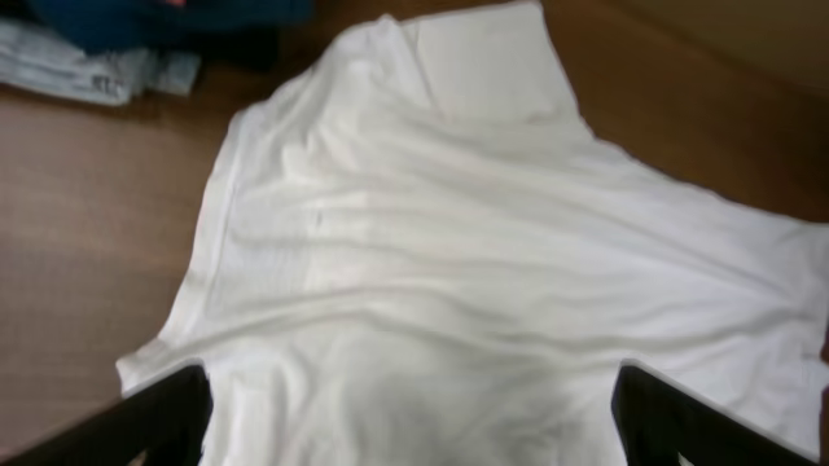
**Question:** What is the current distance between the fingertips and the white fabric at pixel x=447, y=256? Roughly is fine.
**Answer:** Roughly 11 inches.

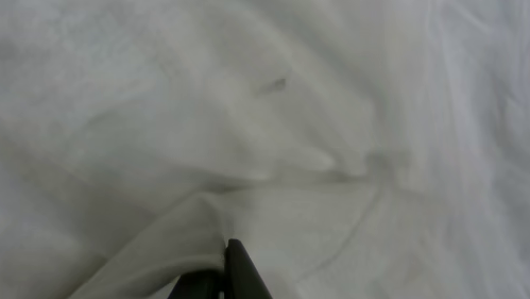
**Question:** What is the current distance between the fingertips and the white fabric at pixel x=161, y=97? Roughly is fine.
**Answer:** Roughly 2 inches.

